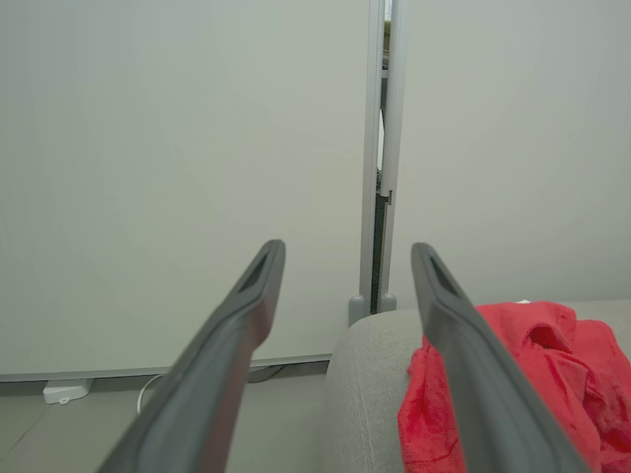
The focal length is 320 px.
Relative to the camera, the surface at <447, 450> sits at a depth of 8.7 in.
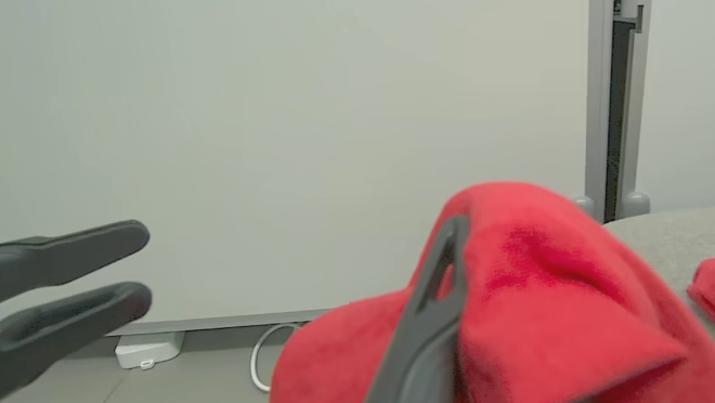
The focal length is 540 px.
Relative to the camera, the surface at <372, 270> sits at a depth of 32.4 in.
